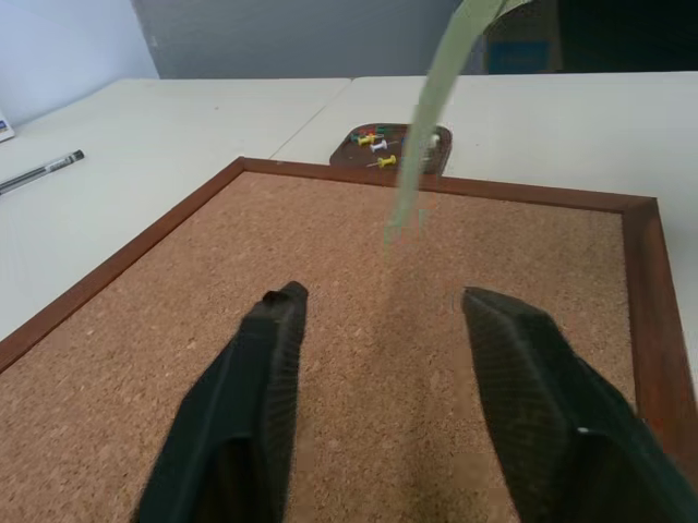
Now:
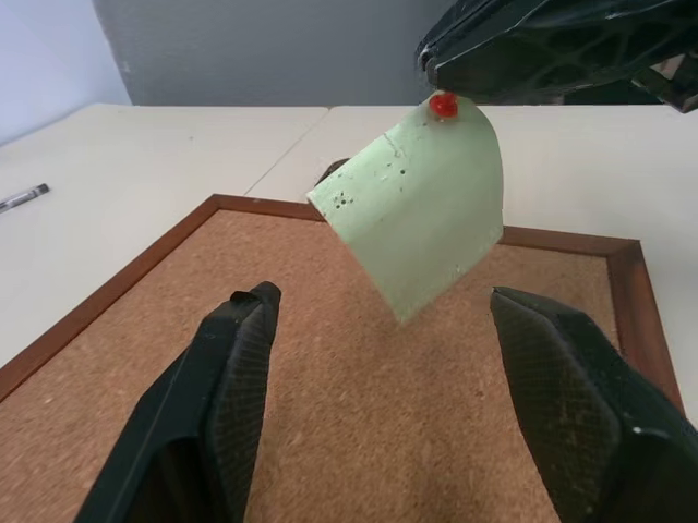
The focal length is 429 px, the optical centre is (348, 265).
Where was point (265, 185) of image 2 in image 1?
[288, 150]
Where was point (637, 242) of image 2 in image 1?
[654, 199]
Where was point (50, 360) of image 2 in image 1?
[90, 299]
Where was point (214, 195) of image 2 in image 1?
[239, 158]
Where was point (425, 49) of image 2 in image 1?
out of view
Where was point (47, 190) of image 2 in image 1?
[82, 156]
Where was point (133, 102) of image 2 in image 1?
[161, 76]
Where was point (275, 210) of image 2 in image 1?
[297, 171]
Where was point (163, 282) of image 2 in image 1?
[191, 235]
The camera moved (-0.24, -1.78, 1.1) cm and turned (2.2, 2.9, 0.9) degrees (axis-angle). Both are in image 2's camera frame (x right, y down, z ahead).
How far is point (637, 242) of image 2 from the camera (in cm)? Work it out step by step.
Same point in image 1: (654, 199)
Lens distortion: small
Without the rotation = (654, 199) rotated by (-2.2, -2.9, -0.9) degrees = (620, 213)
Disparity in y = 213 - 242 = -29 px
Pixels from centre = 213 - 265 = -52 px
Depth = (focal length × move down - pixels from centre × move ahead) / disparity = (429 × (-1.78) - (-52) × 1.1) / (-29) = (-763.62 - (-57.2)) / (-29) = -706.42 / (-29) = 24.4 cm
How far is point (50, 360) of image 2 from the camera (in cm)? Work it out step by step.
Same point in image 1: (90, 299)
Lens distortion: small
Without the rotation = (90, 299) rotated by (-2.2, -2.9, -0.9) degrees = (59, 321)
Disparity in y = 321 - 360 = -39 px
Pixels from centre = 321 - 265 = 56 px
Depth = (focal length × move down - pixels from centre × move ahead) / disparity = (429 × (-1.78) - 56 × 1.1) / (-39) = (-763.62 - 61.6) / (-39) = -825.22 / (-39) = 21.2 cm
